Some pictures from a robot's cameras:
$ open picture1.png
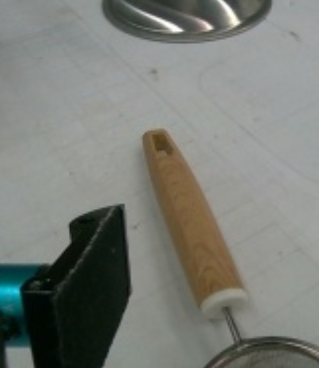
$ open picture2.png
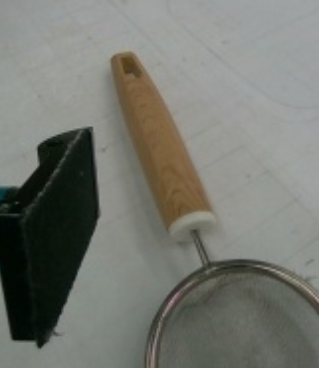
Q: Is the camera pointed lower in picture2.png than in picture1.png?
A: Yes
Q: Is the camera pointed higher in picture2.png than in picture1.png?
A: No
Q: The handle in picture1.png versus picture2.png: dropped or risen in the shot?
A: Dropped
